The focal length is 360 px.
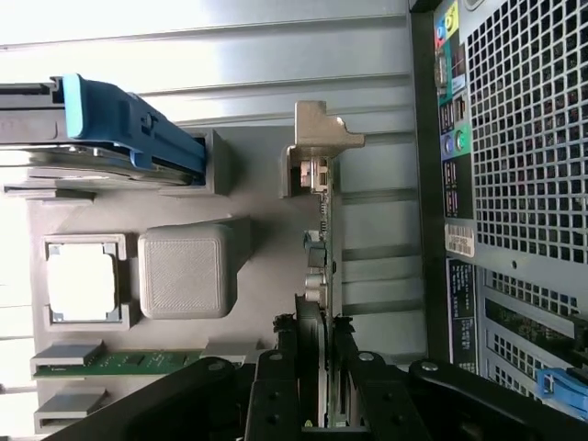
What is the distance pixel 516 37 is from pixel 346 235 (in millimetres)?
147

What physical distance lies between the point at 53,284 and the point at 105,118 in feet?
0.621

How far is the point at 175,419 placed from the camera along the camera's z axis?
0.087 m

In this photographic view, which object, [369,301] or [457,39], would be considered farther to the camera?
[369,301]

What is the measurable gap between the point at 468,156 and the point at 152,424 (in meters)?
0.196

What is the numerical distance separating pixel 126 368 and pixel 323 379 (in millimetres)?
159

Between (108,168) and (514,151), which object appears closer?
(108,168)

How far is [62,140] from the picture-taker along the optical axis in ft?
0.326

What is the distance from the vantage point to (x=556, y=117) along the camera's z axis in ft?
0.437

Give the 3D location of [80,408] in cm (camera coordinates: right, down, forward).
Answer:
(-14.0, 12.1, 23.6)

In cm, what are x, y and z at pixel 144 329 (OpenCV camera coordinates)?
(-10.5, 7.4, 25.4)

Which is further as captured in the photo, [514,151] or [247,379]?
[514,151]

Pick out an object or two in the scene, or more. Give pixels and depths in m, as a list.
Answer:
- gpu [317,249]: 0.156 m

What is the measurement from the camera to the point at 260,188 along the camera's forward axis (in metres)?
0.249

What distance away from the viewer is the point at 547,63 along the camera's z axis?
0.450 ft

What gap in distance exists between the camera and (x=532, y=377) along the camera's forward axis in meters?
0.189

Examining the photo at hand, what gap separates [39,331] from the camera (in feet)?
0.829

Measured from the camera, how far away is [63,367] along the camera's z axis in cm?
23.1
